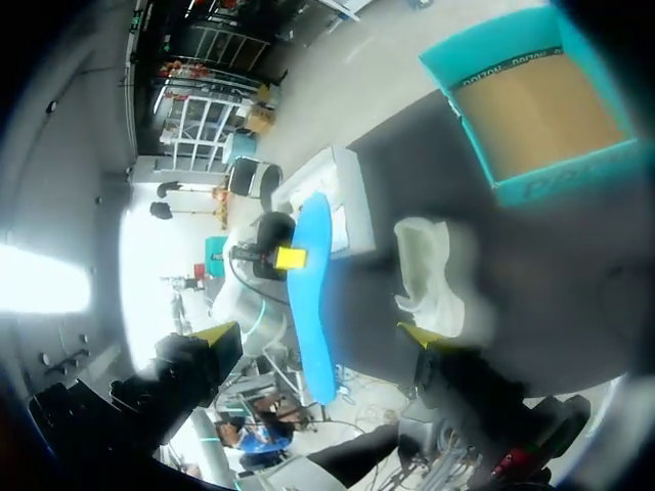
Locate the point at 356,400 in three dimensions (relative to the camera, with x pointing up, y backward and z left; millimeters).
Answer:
(-1419, -1630, -333)

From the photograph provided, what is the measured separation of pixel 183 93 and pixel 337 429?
480.1 cm

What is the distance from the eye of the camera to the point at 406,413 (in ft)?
2.949

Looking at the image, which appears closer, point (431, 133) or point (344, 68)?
point (431, 133)

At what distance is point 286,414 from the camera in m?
1.716

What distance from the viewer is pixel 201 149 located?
3771 mm

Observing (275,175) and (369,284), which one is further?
(275,175)

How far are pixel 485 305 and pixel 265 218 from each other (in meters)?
0.443

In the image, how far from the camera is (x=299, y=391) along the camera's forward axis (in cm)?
178.9

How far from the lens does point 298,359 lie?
2.104m

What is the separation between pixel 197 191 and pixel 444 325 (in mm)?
4946

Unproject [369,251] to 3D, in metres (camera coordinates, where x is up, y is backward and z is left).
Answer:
(-0.007, -0.563, -0.130)

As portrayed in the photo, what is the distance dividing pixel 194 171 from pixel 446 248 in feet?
16.727

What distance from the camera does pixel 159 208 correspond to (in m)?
3.501

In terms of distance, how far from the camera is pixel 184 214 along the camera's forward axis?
388.3 centimetres

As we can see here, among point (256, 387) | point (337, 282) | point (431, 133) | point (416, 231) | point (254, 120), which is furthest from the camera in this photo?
point (254, 120)

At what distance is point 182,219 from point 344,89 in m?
3.930

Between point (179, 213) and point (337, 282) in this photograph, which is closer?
point (337, 282)

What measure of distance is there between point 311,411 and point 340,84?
12.418 feet

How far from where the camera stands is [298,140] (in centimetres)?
230.2

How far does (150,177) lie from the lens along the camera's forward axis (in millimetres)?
3492

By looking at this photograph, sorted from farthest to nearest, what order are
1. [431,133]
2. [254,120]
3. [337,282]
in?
[254,120]
[337,282]
[431,133]

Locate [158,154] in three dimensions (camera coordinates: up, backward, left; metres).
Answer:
(2.197, -3.656, 3.828)
